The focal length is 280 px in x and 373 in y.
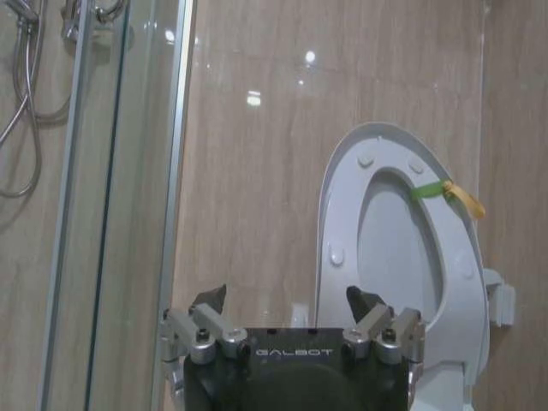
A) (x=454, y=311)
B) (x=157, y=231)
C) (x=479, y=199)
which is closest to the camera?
(x=454, y=311)

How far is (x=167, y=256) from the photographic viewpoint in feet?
2.383

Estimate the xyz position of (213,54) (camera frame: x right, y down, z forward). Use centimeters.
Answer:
(-21.0, -38.3, 92.9)

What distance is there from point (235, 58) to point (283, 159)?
1.001ft

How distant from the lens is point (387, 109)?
99.7cm

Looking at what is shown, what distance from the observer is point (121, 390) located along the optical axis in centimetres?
71.5

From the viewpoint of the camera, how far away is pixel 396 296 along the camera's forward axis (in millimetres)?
680

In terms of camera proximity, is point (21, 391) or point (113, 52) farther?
point (21, 391)

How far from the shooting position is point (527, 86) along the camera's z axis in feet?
2.838

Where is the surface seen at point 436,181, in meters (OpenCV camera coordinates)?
(0.404, -0.047, 0.689)

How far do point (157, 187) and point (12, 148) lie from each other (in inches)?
21.23

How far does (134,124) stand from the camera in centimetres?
61.4

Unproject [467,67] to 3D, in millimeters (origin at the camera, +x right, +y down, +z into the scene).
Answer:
(734, -398, 1046)

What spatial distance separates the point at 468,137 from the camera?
102.7cm

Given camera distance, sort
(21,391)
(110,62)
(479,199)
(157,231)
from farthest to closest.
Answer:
(479,199), (21,391), (157,231), (110,62)

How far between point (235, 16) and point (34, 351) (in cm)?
103.0

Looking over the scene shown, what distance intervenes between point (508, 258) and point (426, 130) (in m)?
0.411

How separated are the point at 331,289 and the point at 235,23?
0.748 metres

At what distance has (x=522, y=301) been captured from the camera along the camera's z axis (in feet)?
2.690

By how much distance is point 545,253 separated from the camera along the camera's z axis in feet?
2.519

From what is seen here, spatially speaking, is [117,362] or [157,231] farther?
[157,231]

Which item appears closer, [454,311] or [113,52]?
[113,52]

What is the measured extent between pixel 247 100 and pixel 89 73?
52.1 centimetres
